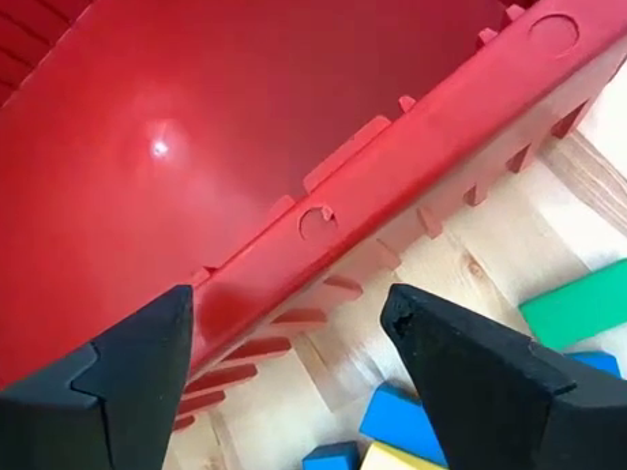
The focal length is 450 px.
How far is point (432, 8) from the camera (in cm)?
28.0
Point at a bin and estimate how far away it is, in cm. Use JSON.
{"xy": [111, 143], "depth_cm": 36.1}
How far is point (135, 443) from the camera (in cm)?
6.9
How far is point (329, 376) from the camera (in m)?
0.314
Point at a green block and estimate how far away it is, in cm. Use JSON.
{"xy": [604, 300], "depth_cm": 24.2}
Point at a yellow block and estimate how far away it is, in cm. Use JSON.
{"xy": [386, 458], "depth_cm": 27.4}
